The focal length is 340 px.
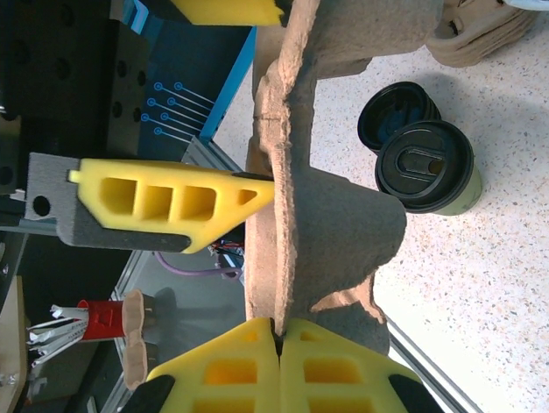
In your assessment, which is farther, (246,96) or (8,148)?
(246,96)

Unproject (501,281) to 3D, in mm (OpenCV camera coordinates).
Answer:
(234, 77, 349)

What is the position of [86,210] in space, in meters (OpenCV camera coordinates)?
(-0.055, 0.001, 0.100)

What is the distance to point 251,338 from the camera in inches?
3.08

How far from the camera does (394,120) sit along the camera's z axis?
0.42m

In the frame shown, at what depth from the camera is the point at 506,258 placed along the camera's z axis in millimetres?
349

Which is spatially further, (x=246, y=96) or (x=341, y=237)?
(x=246, y=96)

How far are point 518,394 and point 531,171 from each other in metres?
0.22

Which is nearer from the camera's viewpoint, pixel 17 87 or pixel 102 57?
pixel 17 87

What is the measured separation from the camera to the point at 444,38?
353 mm

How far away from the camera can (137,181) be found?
100 millimetres

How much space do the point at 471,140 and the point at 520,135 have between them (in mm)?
47

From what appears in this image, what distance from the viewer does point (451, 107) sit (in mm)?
417

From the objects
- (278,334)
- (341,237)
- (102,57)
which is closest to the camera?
(278,334)

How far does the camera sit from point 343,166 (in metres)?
0.51

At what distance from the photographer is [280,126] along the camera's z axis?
8.6 cm

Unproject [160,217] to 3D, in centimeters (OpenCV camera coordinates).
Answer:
(-3.5, 0.3, 10.6)

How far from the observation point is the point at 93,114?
0.13 m

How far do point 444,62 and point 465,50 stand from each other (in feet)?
0.09

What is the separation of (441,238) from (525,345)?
129 mm

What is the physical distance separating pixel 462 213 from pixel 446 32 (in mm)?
196

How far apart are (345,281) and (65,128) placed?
108 millimetres

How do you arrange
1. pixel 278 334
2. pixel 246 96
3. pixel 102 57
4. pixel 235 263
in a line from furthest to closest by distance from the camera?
pixel 246 96 > pixel 235 263 > pixel 102 57 > pixel 278 334
